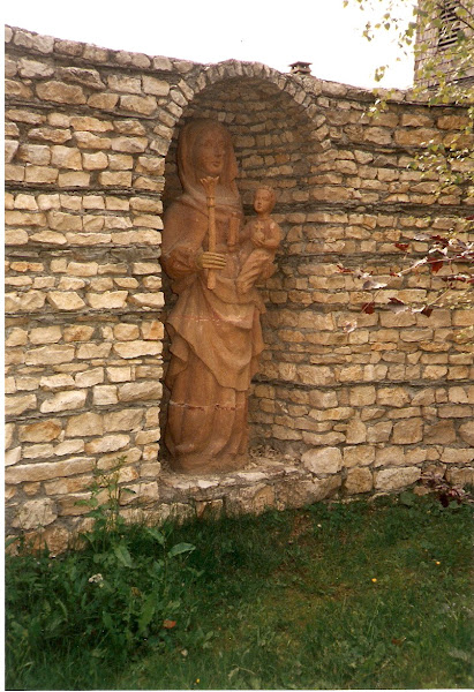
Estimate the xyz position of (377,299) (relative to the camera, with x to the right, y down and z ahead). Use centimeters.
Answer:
(111, -37, 598)

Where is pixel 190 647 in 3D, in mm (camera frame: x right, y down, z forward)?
(-256, 1672, 4211)

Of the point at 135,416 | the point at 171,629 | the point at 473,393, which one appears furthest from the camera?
the point at 473,393

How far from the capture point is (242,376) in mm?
5902

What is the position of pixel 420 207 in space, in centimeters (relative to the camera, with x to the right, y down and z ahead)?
(147, -112, 611)

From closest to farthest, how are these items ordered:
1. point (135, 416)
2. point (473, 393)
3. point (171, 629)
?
point (171, 629), point (135, 416), point (473, 393)

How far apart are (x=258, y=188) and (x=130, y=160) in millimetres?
1242

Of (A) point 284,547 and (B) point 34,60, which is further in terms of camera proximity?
(A) point 284,547

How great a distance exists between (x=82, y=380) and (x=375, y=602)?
2336 mm

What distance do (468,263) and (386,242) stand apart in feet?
2.38

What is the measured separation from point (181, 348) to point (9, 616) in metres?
2.38

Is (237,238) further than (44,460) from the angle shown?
Yes

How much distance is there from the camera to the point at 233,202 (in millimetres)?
5926

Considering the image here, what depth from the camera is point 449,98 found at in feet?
19.9

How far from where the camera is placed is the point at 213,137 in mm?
5750

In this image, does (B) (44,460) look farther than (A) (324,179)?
No

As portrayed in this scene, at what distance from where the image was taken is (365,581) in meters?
5.05

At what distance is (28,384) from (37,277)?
2.20 ft

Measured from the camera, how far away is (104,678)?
12.9 ft

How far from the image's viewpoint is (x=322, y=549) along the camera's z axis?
18.0ft

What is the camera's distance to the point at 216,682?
3975 mm

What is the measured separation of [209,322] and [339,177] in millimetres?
1498

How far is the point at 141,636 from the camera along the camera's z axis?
417cm
